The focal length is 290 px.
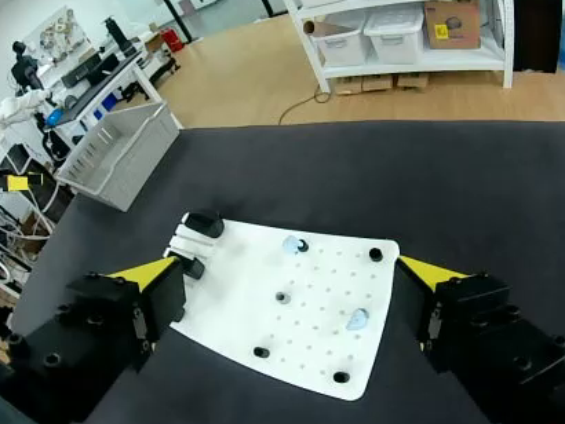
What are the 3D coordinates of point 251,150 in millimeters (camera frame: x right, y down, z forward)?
(-49, -96, 451)

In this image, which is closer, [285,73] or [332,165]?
[332,165]

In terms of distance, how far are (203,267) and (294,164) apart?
182 millimetres

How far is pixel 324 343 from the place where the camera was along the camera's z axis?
0.246 metres

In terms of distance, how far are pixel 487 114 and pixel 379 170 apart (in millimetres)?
1266

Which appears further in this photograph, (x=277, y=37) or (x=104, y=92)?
(x=277, y=37)

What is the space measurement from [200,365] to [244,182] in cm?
25.6

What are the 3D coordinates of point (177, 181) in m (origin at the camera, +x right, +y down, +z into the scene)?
(-0.187, -0.050, 0.492)

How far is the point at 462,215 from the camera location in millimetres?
255

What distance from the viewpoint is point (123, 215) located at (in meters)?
0.507

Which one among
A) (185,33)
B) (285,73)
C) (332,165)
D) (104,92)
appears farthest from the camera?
(185,33)

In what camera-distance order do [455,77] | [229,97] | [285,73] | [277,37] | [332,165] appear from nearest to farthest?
[332,165]
[455,77]
[285,73]
[229,97]
[277,37]

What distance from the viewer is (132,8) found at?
131.98 inches

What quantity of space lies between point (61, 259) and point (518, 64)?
84.09 inches

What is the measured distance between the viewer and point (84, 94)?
5.384 ft

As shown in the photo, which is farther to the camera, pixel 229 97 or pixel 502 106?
pixel 229 97

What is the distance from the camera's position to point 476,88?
123.1cm

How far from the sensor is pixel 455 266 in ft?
0.765

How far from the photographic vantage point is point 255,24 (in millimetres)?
3151

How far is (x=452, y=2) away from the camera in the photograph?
0.978 meters

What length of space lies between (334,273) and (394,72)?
149.2 cm

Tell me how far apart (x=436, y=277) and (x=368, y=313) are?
0.180 m

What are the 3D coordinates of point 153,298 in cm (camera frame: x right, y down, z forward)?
(-4.2, 3.0, 8.8)
